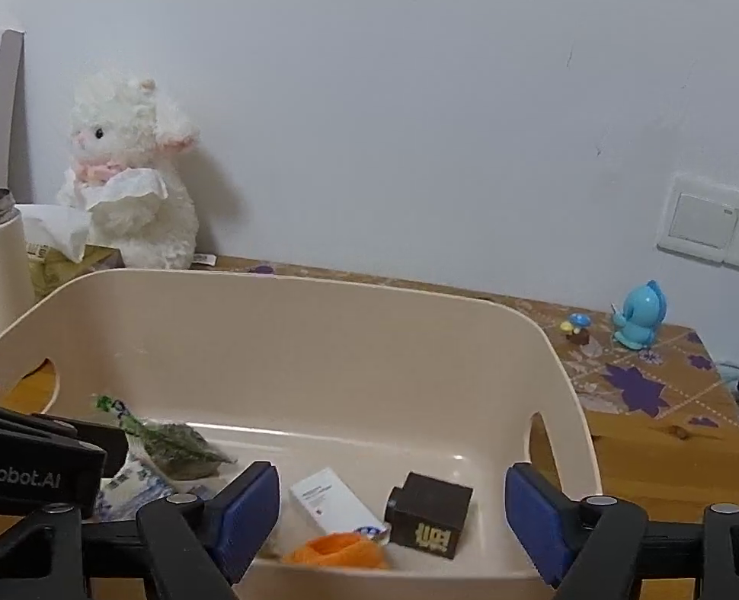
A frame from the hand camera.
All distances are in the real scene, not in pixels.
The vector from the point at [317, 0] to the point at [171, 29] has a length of 0.169 meters.
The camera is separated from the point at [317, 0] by 0.526 meters.
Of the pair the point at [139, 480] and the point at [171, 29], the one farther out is the point at [171, 29].
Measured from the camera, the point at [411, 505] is 0.304 meters away.
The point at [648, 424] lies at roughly 0.430 meters from the camera.
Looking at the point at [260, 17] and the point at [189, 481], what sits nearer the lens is the point at [189, 481].
